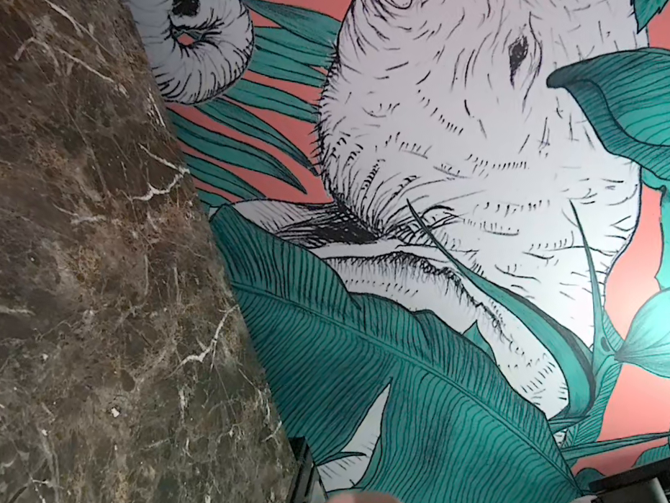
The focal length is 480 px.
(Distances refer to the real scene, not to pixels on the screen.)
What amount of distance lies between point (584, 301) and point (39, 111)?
27.29 inches

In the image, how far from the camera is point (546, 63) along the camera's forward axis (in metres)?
0.675

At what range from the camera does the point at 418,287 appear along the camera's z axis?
0.724 m

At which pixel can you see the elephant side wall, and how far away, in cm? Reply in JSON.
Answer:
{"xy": [455, 104], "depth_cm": 69.4}

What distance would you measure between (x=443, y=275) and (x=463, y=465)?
296 mm

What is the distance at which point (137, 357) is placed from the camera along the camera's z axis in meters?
0.417

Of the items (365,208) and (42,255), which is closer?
(42,255)

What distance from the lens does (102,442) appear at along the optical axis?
1.128 feet

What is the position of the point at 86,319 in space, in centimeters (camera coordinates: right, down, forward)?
(-17.9, 4.8, 37.3)

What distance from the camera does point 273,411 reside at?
68.2 cm

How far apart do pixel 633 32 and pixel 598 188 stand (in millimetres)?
200

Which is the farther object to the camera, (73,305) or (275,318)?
(275,318)

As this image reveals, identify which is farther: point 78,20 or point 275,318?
point 275,318

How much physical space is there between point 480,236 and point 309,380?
1.102 feet

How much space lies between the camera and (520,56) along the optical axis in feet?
2.227

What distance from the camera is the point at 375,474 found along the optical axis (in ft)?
2.511

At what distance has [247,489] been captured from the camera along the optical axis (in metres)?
0.523

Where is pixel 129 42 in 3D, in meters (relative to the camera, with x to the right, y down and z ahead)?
(-0.236, -0.225, 0.621)
